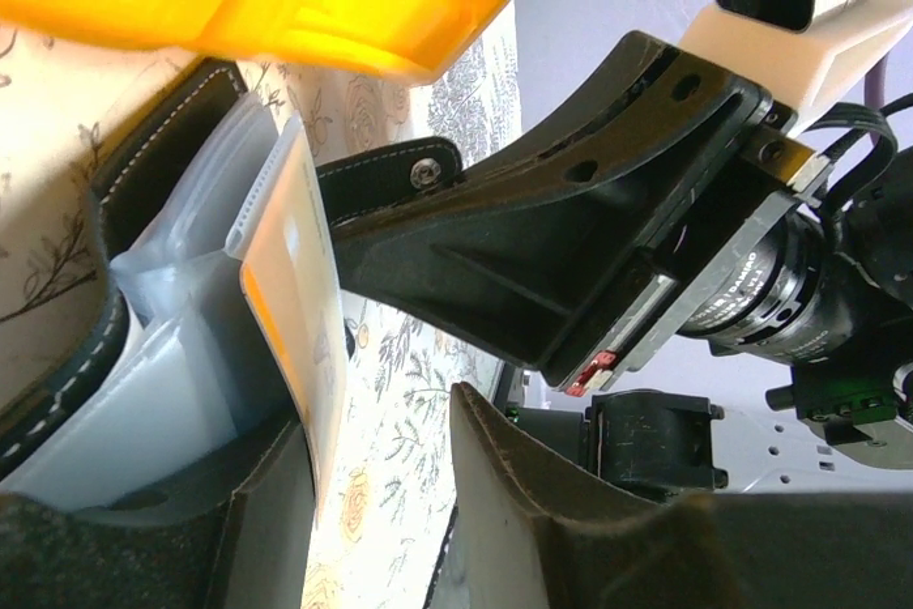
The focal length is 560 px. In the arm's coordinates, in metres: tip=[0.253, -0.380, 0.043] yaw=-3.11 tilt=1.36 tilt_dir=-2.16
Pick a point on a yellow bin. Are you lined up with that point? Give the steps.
Yellow bin: at (400, 39)
Where the gripper would land if lowered straight down: (278, 386)
Error right in the image ≈ -0.011 m (measured parallel to the ground, though from here the point appears right of the landing spot)
Error up in the image ≈ 0.089 m
Image right, in the arm's axes = (cos(yaw), sin(yaw)) = (cos(-3.11), sin(-3.11)) = (-1.000, -0.032)
Image up, in the arm's axes = (-sin(yaw), cos(yaw)) = (0.032, -1.000)
Move = error right · image right + error up · image up = -0.011 · (-1.000, -0.032) + 0.089 · (0.032, -1.000) = (0.014, -0.089) m
Goal = tip + move = (0.253, -0.380) + (0.014, -0.089) = (0.267, -0.469) m
Length of the move = √(0.014² + (-0.089)²) = 0.090 m
Lined up (within 0.02 m)? 0.090 ≥ 0.02, so no
